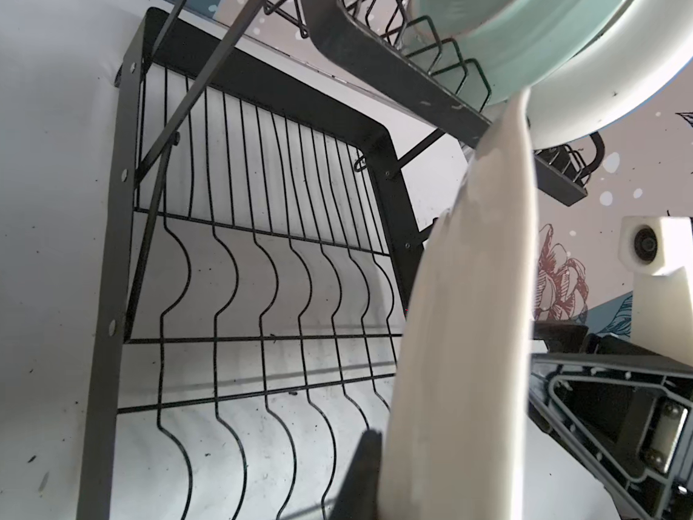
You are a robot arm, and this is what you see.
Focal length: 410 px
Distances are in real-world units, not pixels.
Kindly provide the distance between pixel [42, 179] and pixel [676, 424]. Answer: 15.7 inches
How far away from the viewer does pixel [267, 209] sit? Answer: 15.9 inches
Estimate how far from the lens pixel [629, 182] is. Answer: 25.0 inches
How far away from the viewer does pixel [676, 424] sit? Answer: 6.6 inches
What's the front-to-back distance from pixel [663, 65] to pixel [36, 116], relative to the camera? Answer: 5.8 inches
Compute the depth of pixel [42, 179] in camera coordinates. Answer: 12.3 inches
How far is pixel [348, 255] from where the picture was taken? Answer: 17.5 inches
